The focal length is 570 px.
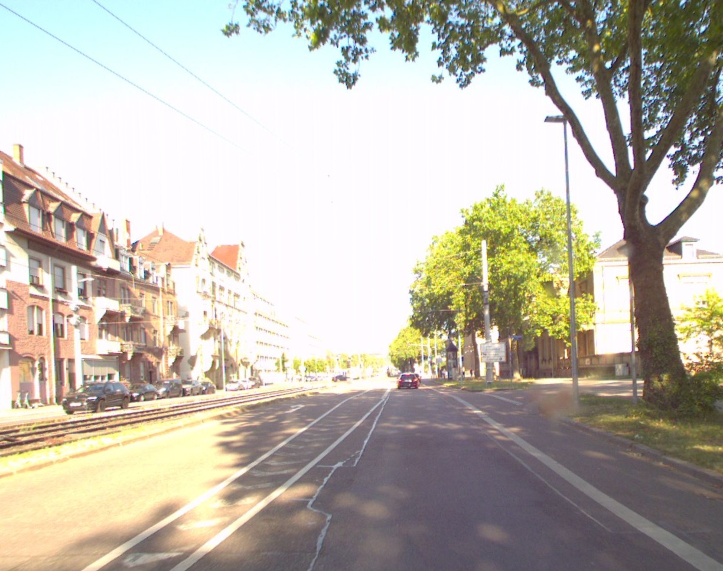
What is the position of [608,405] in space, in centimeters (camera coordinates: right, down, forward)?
(738, 350, 1609)

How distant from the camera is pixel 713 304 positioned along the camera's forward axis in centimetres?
3846

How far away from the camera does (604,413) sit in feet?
47.6

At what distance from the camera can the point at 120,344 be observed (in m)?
54.7

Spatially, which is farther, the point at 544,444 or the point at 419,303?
the point at 419,303

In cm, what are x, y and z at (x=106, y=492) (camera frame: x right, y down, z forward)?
(-330, 269, 753)

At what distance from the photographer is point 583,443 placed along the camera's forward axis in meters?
11.1

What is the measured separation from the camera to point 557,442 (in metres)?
11.3

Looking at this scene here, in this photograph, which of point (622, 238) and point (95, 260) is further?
point (95, 260)

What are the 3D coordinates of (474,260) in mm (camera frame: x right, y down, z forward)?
(8842, -1784, 44208)

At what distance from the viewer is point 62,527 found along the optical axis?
5.81 metres

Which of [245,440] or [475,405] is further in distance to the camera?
[475,405]

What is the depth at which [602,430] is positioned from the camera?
1192 cm

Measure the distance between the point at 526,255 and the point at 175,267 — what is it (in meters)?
49.4

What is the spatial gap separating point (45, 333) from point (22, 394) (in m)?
6.07

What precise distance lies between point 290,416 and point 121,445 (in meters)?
7.50

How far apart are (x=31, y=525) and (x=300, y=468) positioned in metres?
3.95

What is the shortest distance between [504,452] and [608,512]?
4347 mm

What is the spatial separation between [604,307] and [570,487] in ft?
143

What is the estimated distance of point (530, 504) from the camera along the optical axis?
6.22 metres

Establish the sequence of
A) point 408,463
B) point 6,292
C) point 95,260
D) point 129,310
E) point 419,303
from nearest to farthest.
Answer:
1. point 408,463
2. point 6,292
3. point 95,260
4. point 129,310
5. point 419,303

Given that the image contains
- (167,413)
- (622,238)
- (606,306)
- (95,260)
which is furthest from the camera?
(95,260)

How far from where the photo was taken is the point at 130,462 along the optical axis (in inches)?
403
